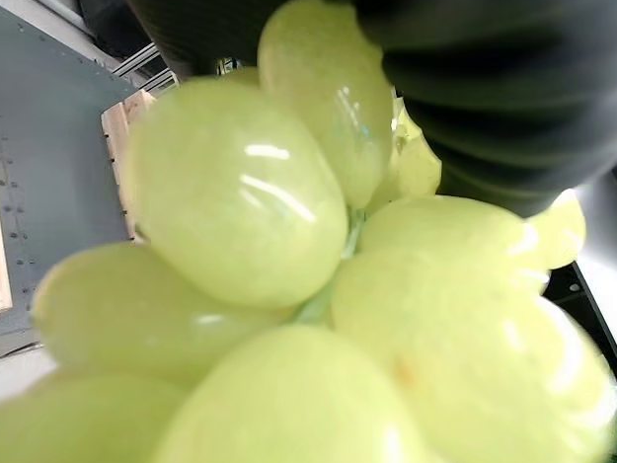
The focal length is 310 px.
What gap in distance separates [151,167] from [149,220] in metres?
0.010

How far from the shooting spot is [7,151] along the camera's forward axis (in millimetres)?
552

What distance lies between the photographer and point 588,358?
0.063 m

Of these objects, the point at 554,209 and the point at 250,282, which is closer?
the point at 250,282

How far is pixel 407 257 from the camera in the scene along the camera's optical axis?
0.230 ft

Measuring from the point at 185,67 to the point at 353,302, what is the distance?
67 mm

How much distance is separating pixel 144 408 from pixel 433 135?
0.274ft

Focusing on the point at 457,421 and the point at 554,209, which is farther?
the point at 554,209

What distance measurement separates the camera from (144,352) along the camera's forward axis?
2.55 inches

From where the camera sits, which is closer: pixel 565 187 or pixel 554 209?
pixel 565 187

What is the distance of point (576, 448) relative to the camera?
57mm

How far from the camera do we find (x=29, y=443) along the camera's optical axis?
6.4cm

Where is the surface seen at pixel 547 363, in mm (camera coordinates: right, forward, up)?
(48, 59, -26)

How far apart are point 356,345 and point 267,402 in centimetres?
2.1

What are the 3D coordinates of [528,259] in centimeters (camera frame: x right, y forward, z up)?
(5.1, 7.0, -0.6)

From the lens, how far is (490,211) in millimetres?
73

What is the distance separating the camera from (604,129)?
0.054m
